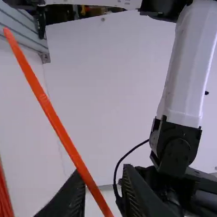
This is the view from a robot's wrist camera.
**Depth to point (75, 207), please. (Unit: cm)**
6.5 centimetres

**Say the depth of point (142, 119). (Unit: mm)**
797 millimetres

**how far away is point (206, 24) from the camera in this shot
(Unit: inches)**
9.7 inches

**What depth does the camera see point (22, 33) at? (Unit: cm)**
55.6 centimetres

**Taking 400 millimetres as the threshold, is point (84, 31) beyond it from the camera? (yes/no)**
yes

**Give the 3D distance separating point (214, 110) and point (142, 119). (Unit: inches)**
12.3 inches

